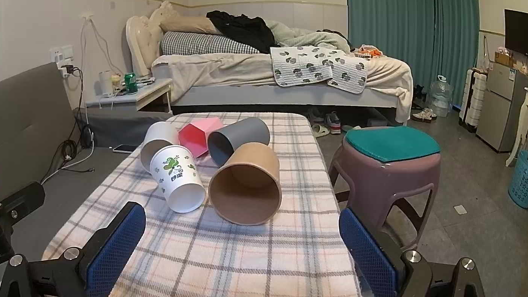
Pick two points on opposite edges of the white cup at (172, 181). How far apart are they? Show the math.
Actual size ≈ 5.8 cm
Edges: (159, 188), (197, 169)
Size in pixels = √((197 − 159)² + (188 − 169)²) = 42 px
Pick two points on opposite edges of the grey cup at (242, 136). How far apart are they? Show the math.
Actual size ≈ 11.7 cm
Edges: (209, 152), (266, 126)
Size in pixels = √((266 − 209)² + (152 − 126)²) = 63 px
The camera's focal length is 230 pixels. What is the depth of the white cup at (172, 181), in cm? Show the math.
Distance from the camera = focal length × actual size ÷ size in pixels = 230 × 5.8 ÷ 42 = 31.8 cm
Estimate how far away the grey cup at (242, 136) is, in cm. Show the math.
Distance from the camera = focal length × actual size ÷ size in pixels = 230 × 11.7 ÷ 63 = 42.7 cm
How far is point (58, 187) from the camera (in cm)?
65.2
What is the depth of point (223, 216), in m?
0.279
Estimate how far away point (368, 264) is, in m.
0.071
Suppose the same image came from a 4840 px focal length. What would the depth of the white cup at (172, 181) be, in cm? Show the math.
Distance from the camera = focal length × actual size ÷ size in pixels = 4840 × 5.8 ÷ 42 = 668.4 cm
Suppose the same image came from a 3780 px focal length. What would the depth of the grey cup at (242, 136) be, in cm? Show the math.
Distance from the camera = focal length × actual size ÷ size in pixels = 3780 × 11.7 ÷ 63 = 702.0 cm
